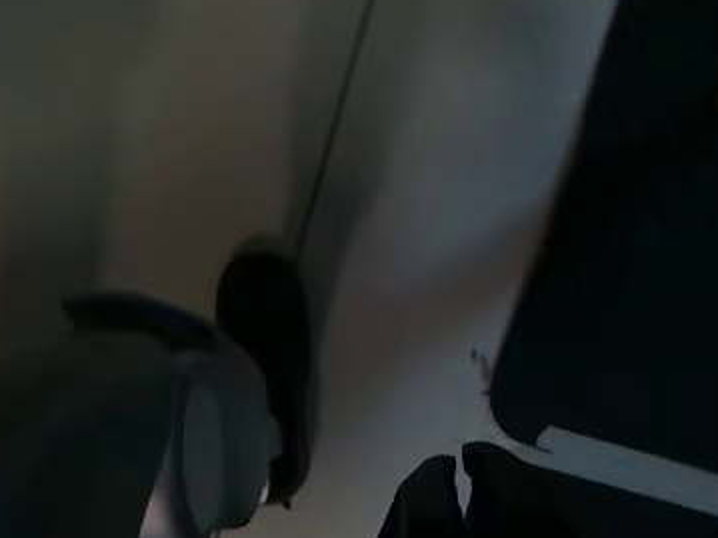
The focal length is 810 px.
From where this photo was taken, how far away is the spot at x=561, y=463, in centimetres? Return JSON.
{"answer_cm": 58.6}
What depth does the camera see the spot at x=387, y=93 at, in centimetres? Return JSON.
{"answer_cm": 59.0}
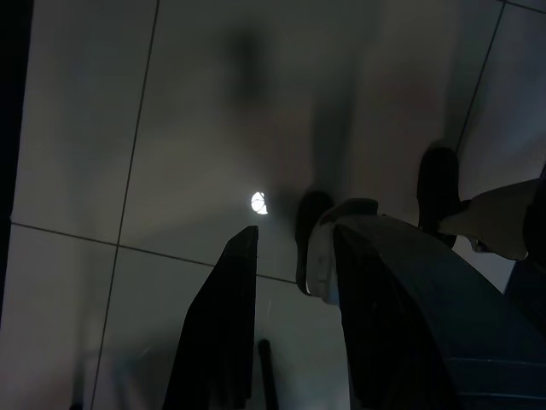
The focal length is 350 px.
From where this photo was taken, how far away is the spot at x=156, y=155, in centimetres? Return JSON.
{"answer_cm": 58.9}
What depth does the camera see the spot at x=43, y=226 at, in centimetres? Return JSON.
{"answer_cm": 59.8}
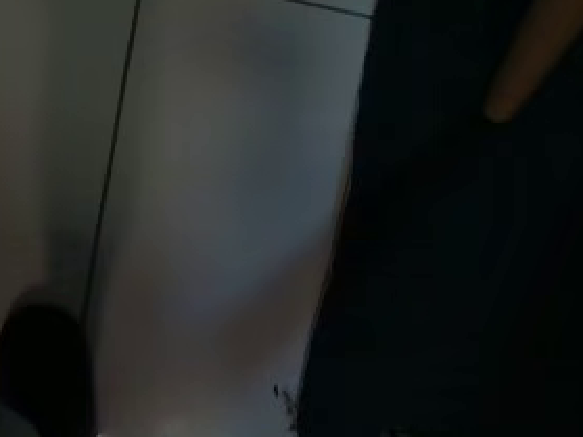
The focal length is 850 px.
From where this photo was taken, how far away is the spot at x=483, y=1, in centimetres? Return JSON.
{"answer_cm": 63.9}
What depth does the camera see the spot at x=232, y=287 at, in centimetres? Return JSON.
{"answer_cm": 60.6}
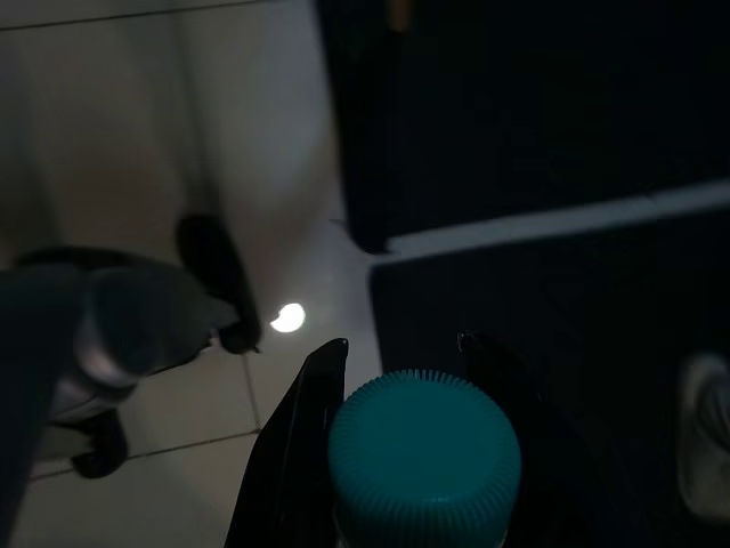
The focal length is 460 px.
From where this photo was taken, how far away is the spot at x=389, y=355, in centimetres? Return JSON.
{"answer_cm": 64.5}
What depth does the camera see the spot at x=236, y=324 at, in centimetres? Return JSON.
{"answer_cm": 60.7}
